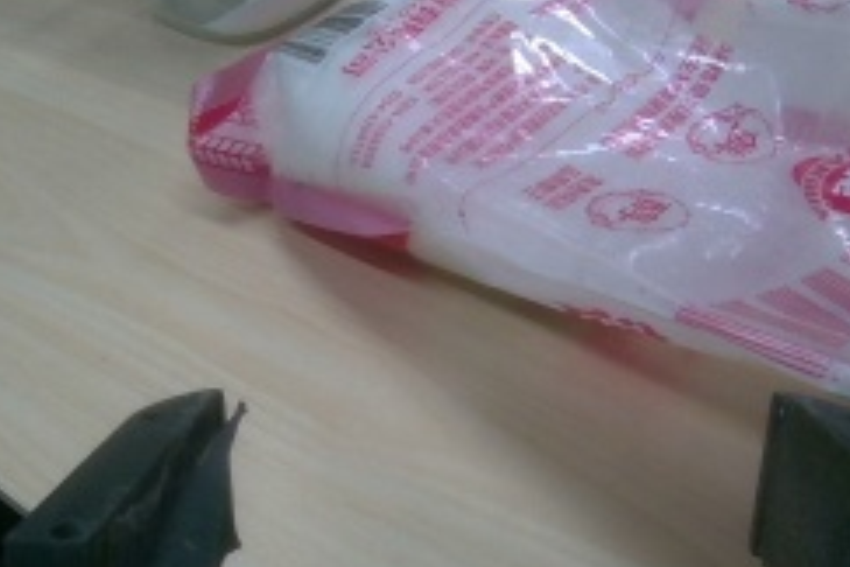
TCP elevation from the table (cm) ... 5.1
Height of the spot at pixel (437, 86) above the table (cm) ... 4.2
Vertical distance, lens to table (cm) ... 14.3
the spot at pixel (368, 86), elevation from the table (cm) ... 4.2
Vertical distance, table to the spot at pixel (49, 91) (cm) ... 0.0
